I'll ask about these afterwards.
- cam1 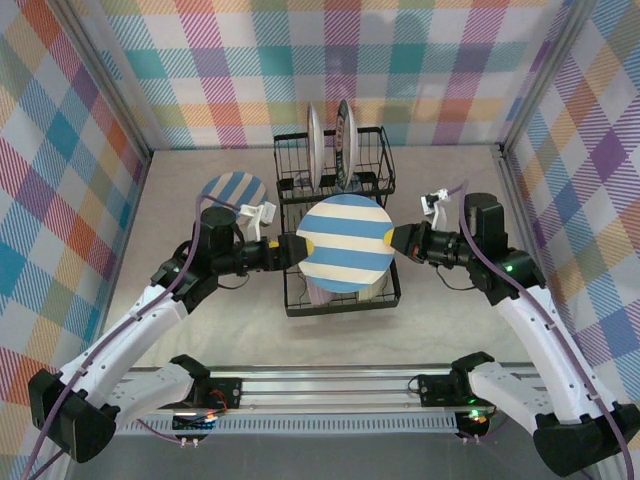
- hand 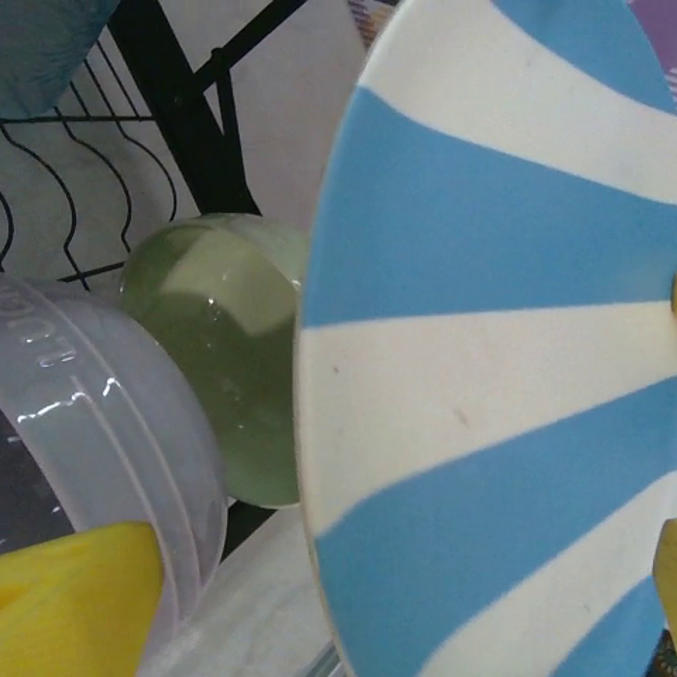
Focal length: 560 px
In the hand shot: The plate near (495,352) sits 4.3 cm from the gripper's fingertips.
